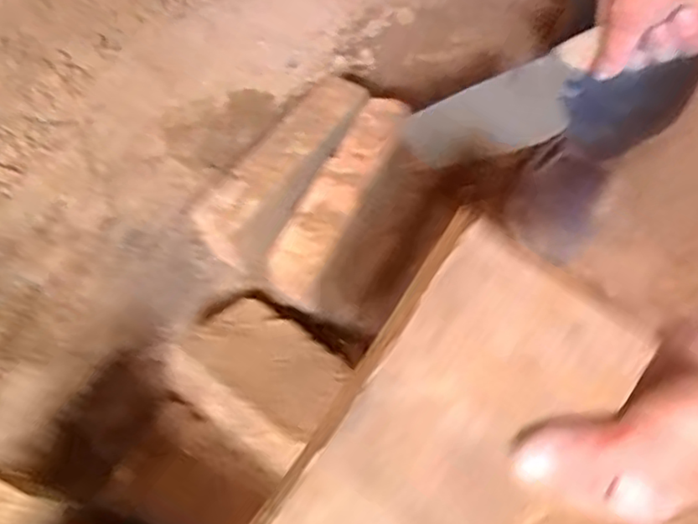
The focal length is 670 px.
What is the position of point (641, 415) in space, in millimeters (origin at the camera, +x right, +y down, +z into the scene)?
(132, 68, 298)

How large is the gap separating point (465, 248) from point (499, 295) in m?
0.026

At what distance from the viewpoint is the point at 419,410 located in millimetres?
310

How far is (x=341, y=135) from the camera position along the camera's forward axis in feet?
2.420

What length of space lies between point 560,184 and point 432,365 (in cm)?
52.7

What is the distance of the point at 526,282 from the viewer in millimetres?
294

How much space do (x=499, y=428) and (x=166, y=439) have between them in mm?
452

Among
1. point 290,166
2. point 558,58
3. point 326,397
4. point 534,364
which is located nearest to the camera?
point 534,364

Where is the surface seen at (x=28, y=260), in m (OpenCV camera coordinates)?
(-0.374, -0.007, 0.852)

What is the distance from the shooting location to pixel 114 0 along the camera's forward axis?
104.6 cm

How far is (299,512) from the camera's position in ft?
1.056

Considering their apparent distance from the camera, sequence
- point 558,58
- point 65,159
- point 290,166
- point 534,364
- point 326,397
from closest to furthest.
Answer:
1. point 534,364
2. point 558,58
3. point 326,397
4. point 290,166
5. point 65,159

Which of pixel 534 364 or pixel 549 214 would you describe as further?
pixel 549 214

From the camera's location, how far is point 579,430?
30.2 centimetres

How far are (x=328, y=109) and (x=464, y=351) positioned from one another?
498 mm

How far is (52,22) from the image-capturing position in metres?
1.030

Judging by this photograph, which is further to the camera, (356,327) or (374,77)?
(374,77)

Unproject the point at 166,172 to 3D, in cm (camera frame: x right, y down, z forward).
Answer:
(-22.8, -11.6, 87.6)

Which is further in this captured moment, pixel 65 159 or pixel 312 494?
pixel 65 159

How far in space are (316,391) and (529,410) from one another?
0.370 metres

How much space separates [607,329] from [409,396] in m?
0.094

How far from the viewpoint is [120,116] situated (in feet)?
3.065

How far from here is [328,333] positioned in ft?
2.485
